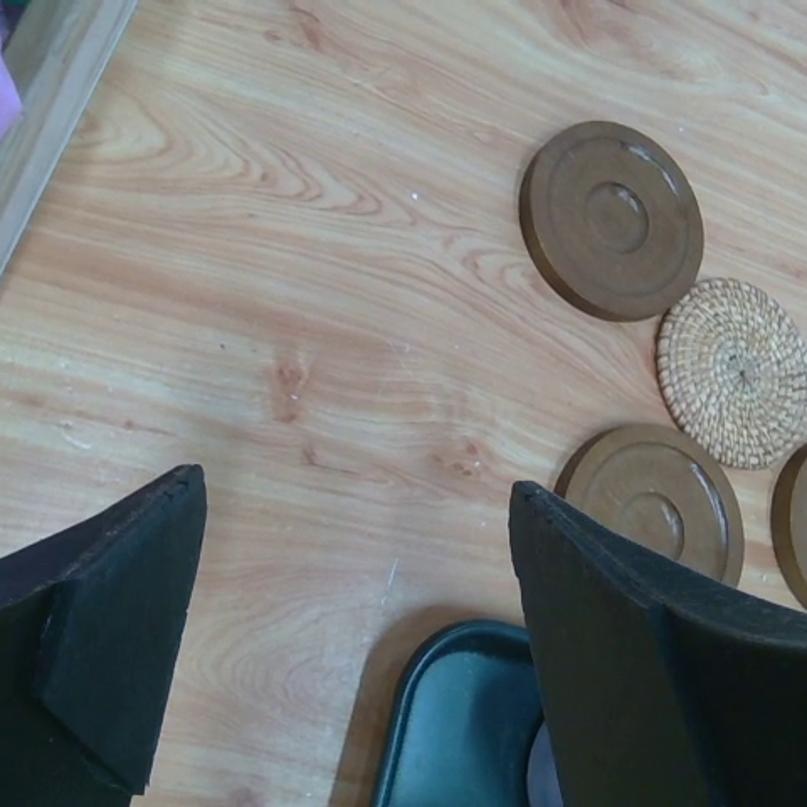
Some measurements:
Q1. What's the approach distance from the fingertips to the dark brown coaster at (x=611, y=222)? Answer in a sentence.
A1. The forward offset of the dark brown coaster at (x=611, y=222) from the gripper's fingertips along the approach axis is 0.221 metres.

Q2. how far sideways is the dark brown coaster at (x=611, y=222) from the tool tip
Answer in a sentence.
A2. Measured left/right from the fingertips, the dark brown coaster at (x=611, y=222) sits 0.130 metres to the right.

Q3. lateral offset of the tan woven coaster at (x=735, y=369) from the end effector's fingertips. Answer in a sentence.
A3. The lateral offset of the tan woven coaster at (x=735, y=369) from the gripper fingertips is 0.205 metres to the right.

